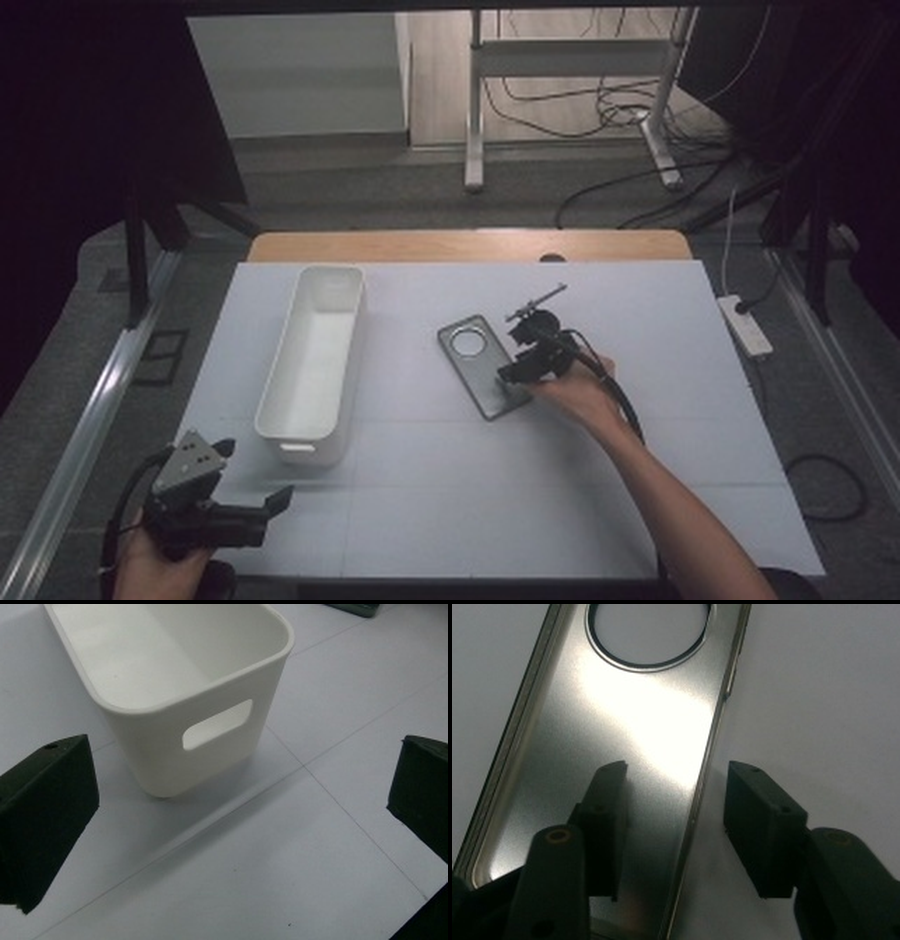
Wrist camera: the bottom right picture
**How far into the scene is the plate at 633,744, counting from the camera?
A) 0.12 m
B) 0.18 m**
A

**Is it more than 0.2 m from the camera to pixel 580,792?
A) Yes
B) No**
B

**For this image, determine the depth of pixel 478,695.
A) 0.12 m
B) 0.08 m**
A

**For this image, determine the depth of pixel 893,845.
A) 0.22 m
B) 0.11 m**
B

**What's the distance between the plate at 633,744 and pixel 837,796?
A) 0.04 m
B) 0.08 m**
B

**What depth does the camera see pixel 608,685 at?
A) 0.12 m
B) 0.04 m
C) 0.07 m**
A

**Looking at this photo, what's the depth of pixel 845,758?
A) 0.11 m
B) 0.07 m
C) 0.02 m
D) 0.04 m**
A

